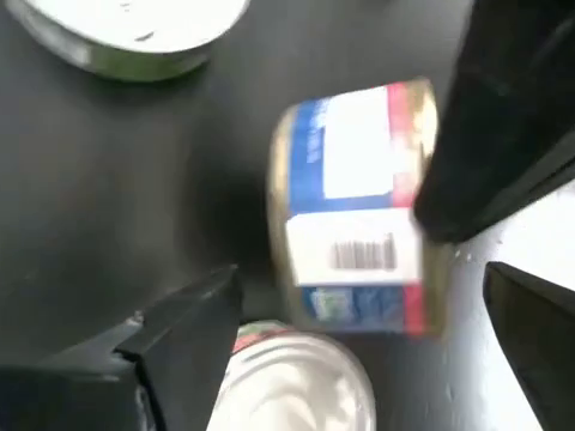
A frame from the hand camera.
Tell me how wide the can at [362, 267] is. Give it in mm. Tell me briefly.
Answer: The breadth of the can at [362, 267] is about 38 mm.
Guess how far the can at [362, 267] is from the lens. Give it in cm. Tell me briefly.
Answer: The z-distance from the camera to the can at [362, 267] is 10.0 cm.
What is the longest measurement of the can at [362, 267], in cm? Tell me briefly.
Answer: The estimate for the length of the can at [362, 267] is 6.9 cm.
